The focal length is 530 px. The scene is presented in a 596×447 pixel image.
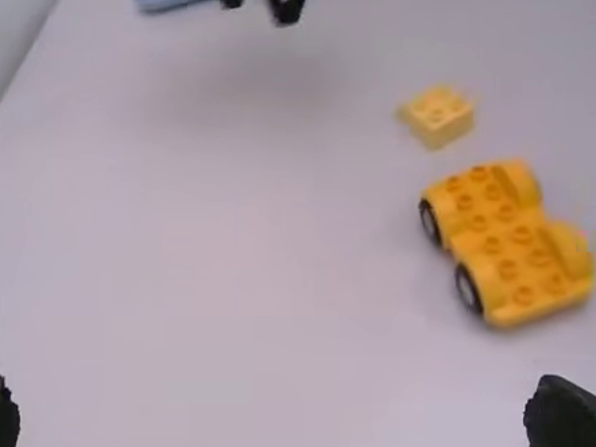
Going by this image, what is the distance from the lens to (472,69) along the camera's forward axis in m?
0.40

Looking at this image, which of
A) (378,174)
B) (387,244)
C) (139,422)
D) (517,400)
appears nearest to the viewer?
(517,400)

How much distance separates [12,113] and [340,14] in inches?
13.68

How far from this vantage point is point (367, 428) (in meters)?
0.26

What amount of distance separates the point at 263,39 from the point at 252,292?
0.27 m

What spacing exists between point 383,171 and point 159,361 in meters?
0.19

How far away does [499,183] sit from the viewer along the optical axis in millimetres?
303

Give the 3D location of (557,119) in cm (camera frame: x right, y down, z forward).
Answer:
(16.8, -6.8, 34.9)

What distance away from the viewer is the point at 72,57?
0.56 m

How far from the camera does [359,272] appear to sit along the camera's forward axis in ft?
1.03

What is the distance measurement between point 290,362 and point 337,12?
0.34 metres

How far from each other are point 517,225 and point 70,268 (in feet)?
0.97

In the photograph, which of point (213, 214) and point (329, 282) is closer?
point (329, 282)

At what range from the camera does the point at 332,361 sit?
0.29 meters

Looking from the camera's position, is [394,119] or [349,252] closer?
[349,252]

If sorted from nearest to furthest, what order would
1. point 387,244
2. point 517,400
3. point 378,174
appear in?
point 517,400, point 387,244, point 378,174

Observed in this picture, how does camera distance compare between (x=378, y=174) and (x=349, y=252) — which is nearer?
(x=349, y=252)

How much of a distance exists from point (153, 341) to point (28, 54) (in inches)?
17.84

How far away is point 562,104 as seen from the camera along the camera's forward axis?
14.02 inches

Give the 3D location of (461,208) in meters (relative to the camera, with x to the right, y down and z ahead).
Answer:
(0.090, -0.009, 0.297)

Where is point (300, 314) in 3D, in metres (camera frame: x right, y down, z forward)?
(0.001, 0.053, 0.308)

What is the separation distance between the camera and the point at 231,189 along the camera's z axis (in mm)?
381

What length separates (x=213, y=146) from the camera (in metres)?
0.41
